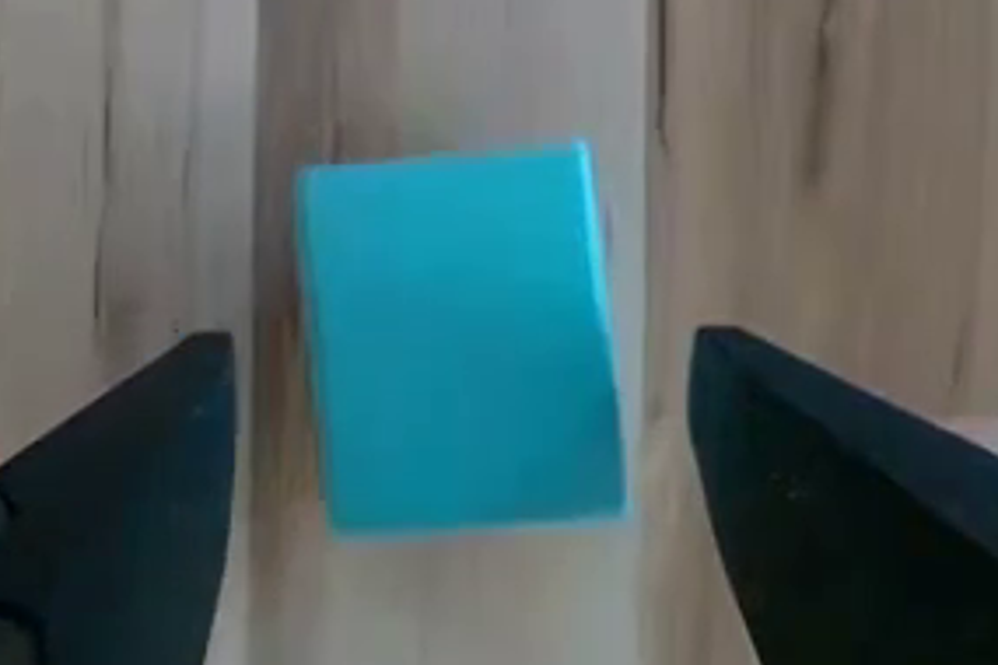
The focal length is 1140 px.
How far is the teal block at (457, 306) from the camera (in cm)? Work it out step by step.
Physical size ≈ 3.7 cm
Opposite edges: (443, 154), (478, 527)
Size in pixels = sqrt((478 - 443)^2 + (527 - 154)^2) = 375 px
Depth = focal length * physical size / size in pixels = 1140 * 3.7 / 375 = 11.2 cm
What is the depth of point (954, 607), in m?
0.065
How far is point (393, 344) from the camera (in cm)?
11.4
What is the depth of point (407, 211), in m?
0.115
